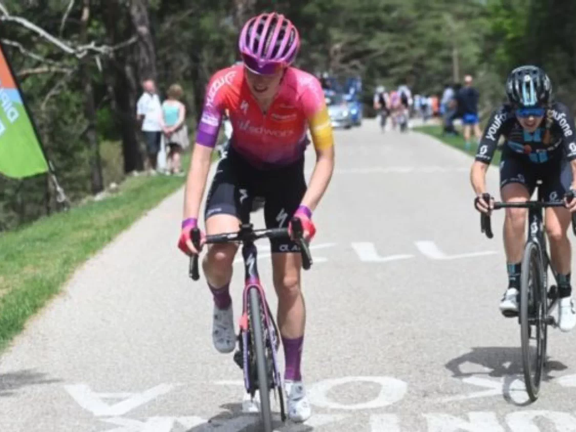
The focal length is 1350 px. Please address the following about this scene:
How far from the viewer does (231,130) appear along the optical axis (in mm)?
6763

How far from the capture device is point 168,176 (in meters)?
26.0

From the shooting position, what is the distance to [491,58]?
62377 millimetres

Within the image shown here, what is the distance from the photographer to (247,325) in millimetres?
6463

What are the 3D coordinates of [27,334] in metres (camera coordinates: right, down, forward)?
(-1.88, 0.85, 9.74)

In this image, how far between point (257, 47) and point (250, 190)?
861 mm

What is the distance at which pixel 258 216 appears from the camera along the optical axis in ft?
60.4

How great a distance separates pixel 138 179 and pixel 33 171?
8384mm

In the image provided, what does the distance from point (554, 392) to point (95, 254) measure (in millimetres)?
8042

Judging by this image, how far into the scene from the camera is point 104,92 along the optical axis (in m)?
55.4

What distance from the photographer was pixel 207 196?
6917 millimetres

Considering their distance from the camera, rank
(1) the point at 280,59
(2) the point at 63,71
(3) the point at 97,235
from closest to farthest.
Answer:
1. (1) the point at 280,59
2. (3) the point at 97,235
3. (2) the point at 63,71

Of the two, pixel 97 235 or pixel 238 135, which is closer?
pixel 238 135

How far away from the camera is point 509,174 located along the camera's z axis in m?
8.15

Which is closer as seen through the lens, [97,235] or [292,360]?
[292,360]

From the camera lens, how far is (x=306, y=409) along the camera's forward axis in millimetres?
6822

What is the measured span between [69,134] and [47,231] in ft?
107

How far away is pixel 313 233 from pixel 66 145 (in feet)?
149

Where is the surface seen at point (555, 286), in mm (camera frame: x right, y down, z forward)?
(1628, 431, 8256)

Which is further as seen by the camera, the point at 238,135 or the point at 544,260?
the point at 544,260

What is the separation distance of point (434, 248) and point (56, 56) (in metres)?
29.4

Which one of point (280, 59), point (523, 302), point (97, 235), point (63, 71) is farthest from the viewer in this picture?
point (63, 71)

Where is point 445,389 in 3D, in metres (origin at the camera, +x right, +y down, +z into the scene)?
(0.89, 0.98, 7.63)
